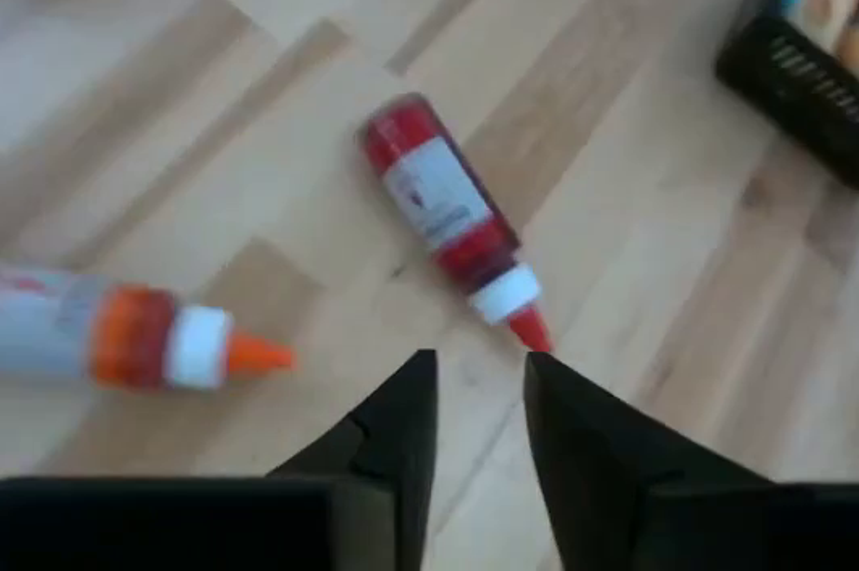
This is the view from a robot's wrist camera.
What advance is still needed to bring the fingertips level with the red bottle seen at column 441, row 191? In inches, please. Digits only. 4.3
Vertically, in the gripper's view, how far is the red bottle seen at column 441, row 191 from the jaws' center line? In inches, please. 0.7 up
Can you tell me the distance from the gripper's fingers to the orange bottle seen at column 63, row 320? In inches, please. Digits only. 5.4
Work out how far left or right the red bottle seen at column 441, row 191 is from the claw. In inches, please. 0.3 left
